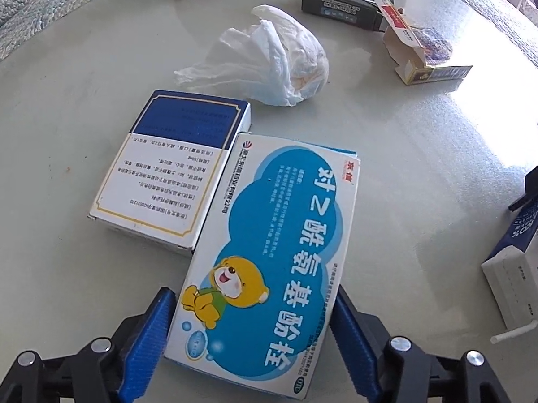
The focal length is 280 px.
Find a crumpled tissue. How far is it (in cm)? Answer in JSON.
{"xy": [276, 57], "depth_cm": 13.1}
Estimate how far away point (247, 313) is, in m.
0.10
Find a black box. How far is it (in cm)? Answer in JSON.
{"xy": [338, 1], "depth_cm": 18.2}
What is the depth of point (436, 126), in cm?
15.8
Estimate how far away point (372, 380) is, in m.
0.07
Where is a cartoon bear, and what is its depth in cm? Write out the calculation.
Pixel: (242, 282)
Edges: (187, 310), (259, 272)
Size in pixels = √((259 - 187)² + (310 - 272)²) = 81 px
True size ≈ 3.4 cm
Distance = focal length × true size / size in pixels = 280 × 3.4 / 81 = 11.8 cm
